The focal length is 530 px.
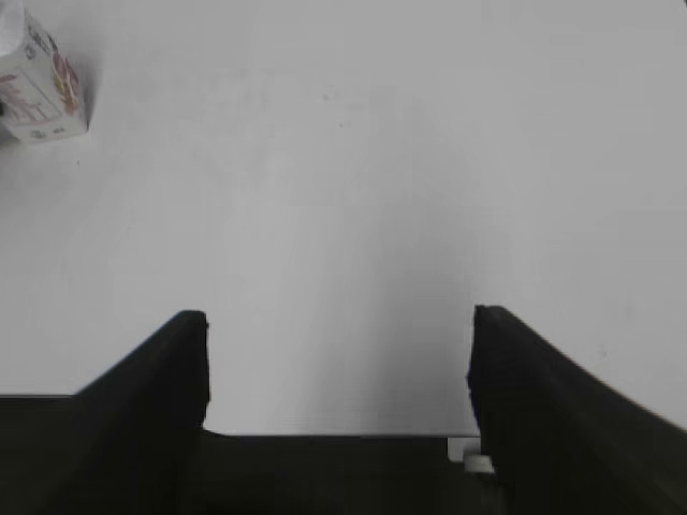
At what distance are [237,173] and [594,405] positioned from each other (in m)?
0.366

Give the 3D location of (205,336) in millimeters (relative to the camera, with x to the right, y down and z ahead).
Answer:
(-32, 22, 119)

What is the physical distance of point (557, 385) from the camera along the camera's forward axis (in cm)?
8.5

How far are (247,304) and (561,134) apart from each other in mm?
280

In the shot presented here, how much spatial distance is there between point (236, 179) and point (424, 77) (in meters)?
0.185

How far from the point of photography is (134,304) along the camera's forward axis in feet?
1.203

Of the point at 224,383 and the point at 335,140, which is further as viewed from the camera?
the point at 335,140

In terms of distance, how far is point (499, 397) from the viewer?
0.103 metres

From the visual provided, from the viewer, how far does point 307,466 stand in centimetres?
32.3

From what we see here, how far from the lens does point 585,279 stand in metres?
0.367

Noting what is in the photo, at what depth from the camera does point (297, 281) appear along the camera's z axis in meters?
0.371

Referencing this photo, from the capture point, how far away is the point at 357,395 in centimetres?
33.4

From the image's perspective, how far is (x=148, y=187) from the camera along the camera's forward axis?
0.411 m

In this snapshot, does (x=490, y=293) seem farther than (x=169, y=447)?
Yes

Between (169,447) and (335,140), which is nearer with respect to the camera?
(169,447)

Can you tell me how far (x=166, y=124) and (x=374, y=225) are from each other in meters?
0.197

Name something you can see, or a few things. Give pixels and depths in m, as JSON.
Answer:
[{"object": "bottle", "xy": [38, 82], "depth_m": 0.368}]

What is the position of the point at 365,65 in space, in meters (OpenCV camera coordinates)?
(0.017, -0.152, 0.466)
